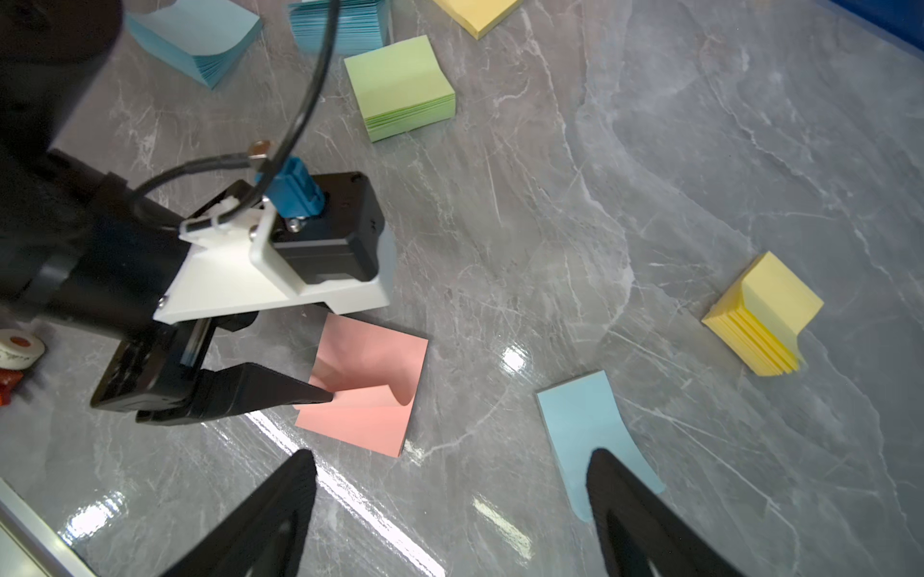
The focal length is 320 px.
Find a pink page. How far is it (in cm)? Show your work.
Pixel: (370, 359)
Endpoints: (312, 370), (413, 399)
Apparent size = sqrt((413 - 312)^2 + (399 - 370)^2) = 105 px
Physical size: about 7.7 cm
Distance from the camera = focal length * physical size / apparent size = 320 * 7.7 / 105 = 23.5 cm
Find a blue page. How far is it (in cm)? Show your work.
Pixel: (585, 425)
Endpoints: (557, 460), (627, 431)
Apparent size = sqrt((627 - 557)^2 + (460 - 431)^2) = 76 px
Physical size: about 5.3 cm
Distance from the camera = focal length * physical size / apparent size = 320 * 5.3 / 76 = 22.3 cm
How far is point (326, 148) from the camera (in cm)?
27.6
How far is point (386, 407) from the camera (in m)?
0.227
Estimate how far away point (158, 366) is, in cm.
12.5
